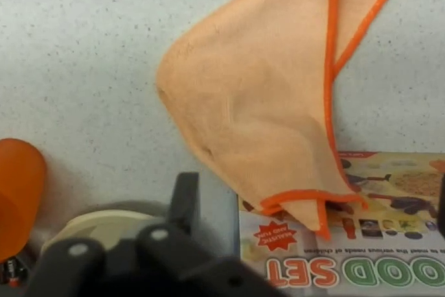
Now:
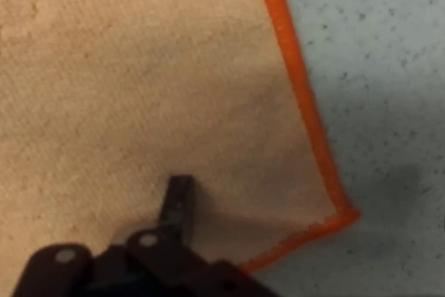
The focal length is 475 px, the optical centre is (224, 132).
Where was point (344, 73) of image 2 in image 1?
out of view
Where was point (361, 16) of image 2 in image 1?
out of view
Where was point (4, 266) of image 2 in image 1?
[299, 54]
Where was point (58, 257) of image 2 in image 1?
on the gripper
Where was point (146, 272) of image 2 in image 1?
on the gripper
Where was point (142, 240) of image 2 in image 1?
on the gripper
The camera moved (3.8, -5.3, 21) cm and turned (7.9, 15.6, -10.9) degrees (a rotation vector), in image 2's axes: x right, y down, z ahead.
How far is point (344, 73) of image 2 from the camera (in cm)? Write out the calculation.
In image 1: out of view, so can't triangulate
Depth ~ 15.3 cm
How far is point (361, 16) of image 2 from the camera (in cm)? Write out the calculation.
In image 1: out of view, so can't triangulate
Depth ~ 14.7 cm
